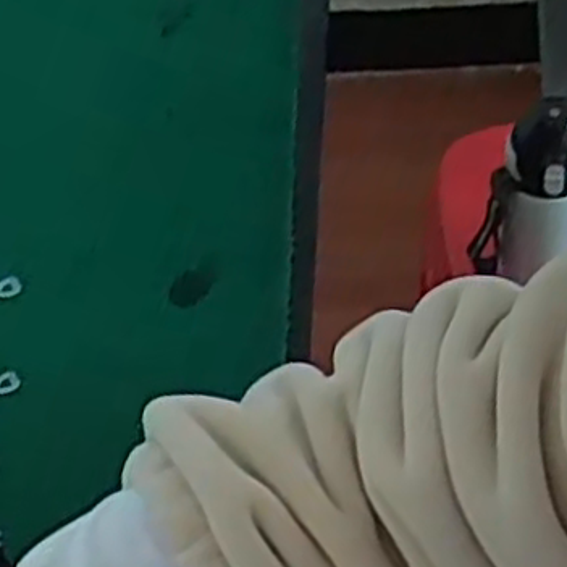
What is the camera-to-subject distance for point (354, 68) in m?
1.782

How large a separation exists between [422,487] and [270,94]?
528 mm

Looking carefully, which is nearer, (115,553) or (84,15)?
(115,553)

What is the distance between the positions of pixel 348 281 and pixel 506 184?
717 mm

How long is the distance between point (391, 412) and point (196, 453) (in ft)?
0.242

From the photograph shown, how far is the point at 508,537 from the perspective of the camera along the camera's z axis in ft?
1.120

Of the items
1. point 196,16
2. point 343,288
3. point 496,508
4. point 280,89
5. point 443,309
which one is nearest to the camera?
point 496,508

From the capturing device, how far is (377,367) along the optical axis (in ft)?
1.290

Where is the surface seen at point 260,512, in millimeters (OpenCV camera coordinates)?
(-8, 79, 381)

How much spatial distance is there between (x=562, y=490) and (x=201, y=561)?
0.130 metres

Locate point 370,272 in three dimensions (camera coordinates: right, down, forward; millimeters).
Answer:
(122, -16, 1554)

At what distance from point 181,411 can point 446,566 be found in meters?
0.113

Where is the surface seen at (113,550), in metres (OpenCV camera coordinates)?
(-0.061, 0.096, 0.401)

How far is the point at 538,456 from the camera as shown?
0.339 meters

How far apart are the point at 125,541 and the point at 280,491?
61 mm

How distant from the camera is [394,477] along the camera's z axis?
36.0cm

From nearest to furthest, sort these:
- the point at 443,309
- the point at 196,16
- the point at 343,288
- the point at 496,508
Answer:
the point at 496,508 < the point at 443,309 < the point at 196,16 < the point at 343,288

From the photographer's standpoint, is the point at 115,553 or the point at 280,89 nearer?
the point at 115,553

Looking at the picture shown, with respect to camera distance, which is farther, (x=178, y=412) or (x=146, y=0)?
(x=146, y=0)

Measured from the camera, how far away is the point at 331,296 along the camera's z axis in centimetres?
154.2

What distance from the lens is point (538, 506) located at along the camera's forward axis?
340 mm

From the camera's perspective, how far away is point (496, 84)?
67.51 inches

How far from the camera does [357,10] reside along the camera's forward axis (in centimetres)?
176.0
